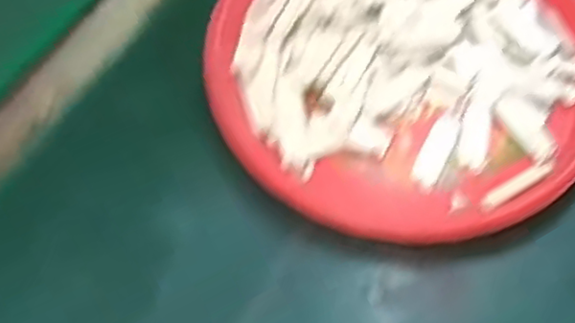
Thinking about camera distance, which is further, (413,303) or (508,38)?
(508,38)

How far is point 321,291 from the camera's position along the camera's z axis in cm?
42.4

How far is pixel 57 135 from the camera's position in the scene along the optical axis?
499mm

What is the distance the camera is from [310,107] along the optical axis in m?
0.472

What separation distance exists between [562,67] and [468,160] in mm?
109

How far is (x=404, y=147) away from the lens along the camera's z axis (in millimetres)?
462

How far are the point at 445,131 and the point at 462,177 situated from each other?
3.8 cm

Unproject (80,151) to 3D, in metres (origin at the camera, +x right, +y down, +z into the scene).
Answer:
(-0.137, -0.007, 0.491)

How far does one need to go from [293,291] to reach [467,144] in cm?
15.9

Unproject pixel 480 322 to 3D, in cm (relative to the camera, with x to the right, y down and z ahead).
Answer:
(12.6, 10.6, 41.9)

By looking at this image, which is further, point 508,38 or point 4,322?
point 508,38

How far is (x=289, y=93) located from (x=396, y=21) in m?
0.103

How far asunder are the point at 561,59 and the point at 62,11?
0.480m

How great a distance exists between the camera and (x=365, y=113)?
1.538ft

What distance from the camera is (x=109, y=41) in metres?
0.538

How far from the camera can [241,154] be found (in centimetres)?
45.0

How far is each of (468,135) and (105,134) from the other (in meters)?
0.255

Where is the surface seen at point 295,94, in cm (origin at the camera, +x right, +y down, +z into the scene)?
(0.8, -4.8, 47.7)

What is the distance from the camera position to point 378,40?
0.492m

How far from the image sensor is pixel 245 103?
18.83 inches
